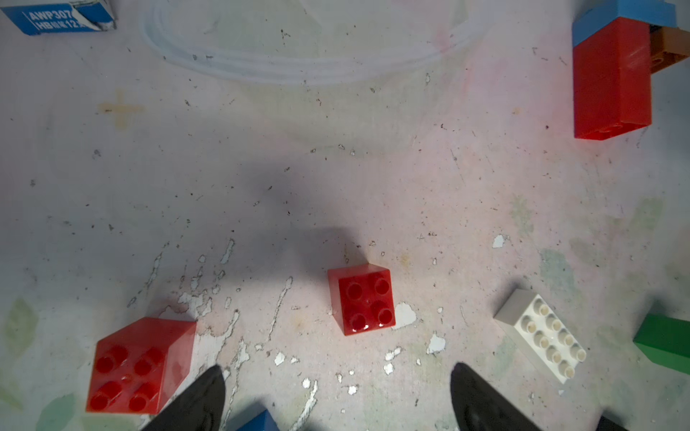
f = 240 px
**Question:** In a mirror-image copy of this photo, is the light blue oblong lego brick at (602, 14) to the left or right of the small red lego brick at (142, 361)?
**Answer:** left

**Question:** Is the gripper's right side, from the camera's view, the side facing the light blue oblong lego brick at (602, 14)?
**Answer:** yes

**Question:** If both were identical tools, which would look smaller to this wrist camera, the light blue oblong lego brick at (602, 14) or the small red lego brick at (142, 361)?
**Answer:** the light blue oblong lego brick

**Question:** To tow the small red lego brick at (142, 361) closer to the centre of the photo, which side of it should the rope be tied to, right or left?
**Answer:** right

